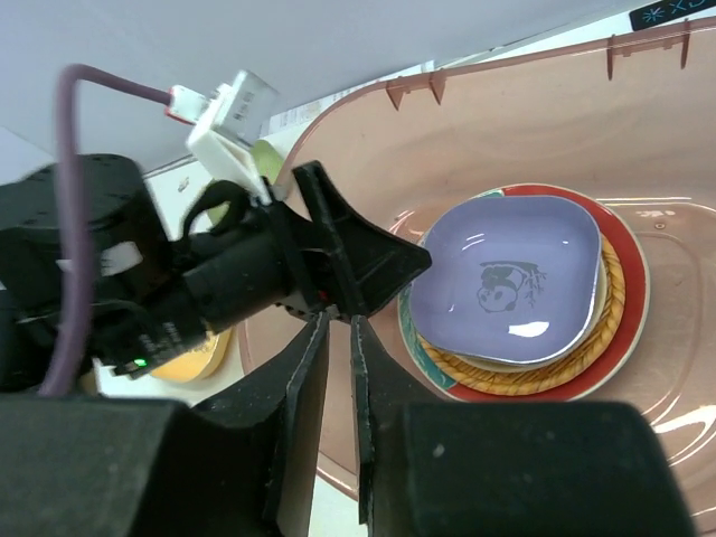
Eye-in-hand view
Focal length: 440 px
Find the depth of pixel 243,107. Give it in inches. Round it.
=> About 10 in.
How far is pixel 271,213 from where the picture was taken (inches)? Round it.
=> 10 in or so.
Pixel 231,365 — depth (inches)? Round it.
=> Looks like 22 in.
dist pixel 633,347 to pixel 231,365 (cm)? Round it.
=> 45 cm or so.
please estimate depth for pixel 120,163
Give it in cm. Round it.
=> Estimated at 20 cm.
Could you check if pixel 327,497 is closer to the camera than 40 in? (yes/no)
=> yes
